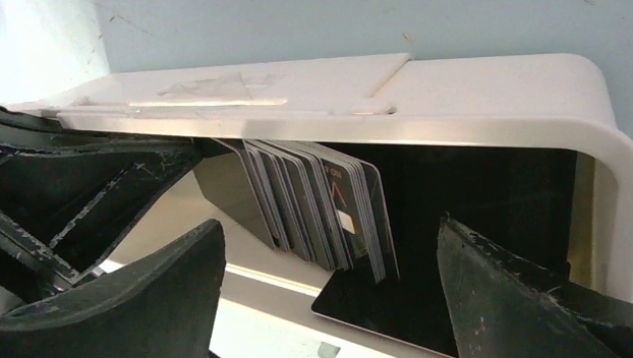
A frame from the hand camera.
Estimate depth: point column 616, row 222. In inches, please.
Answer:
3.2
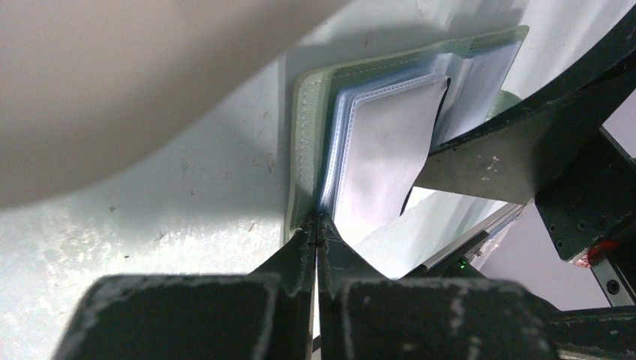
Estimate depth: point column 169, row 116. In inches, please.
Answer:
3.3
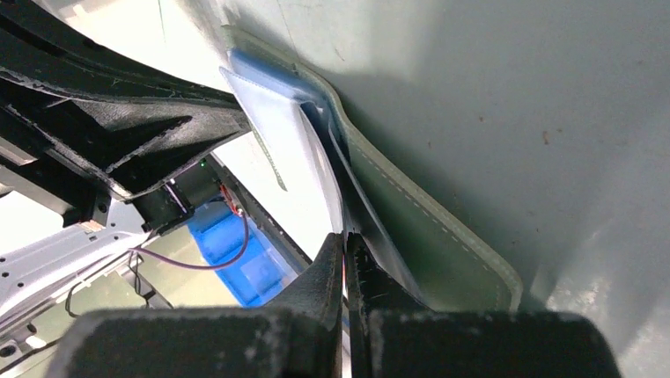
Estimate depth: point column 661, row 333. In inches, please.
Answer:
2.7
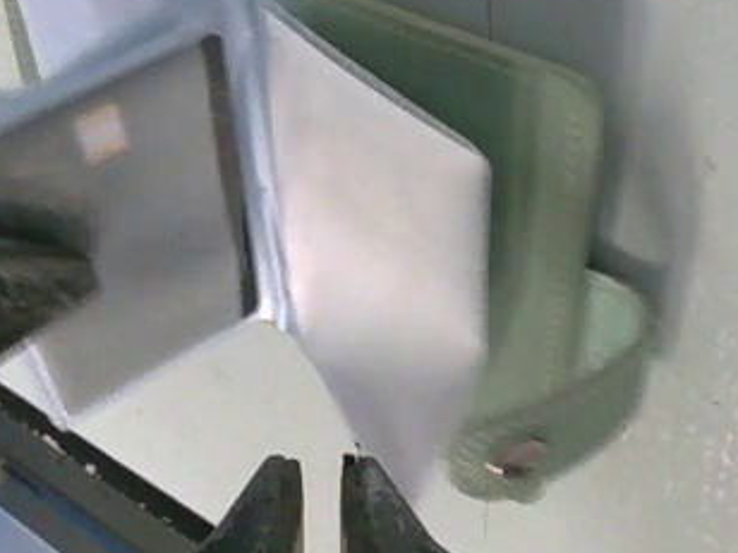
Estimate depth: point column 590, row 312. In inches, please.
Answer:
7.3
